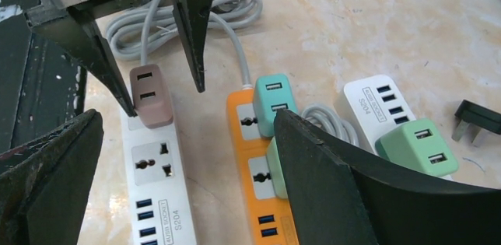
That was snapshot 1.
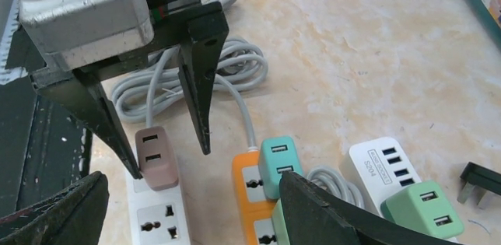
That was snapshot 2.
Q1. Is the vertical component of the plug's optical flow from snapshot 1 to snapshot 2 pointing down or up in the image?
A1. Down

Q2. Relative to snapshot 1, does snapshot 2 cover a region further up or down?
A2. Up

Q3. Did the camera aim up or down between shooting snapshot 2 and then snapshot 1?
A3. Down

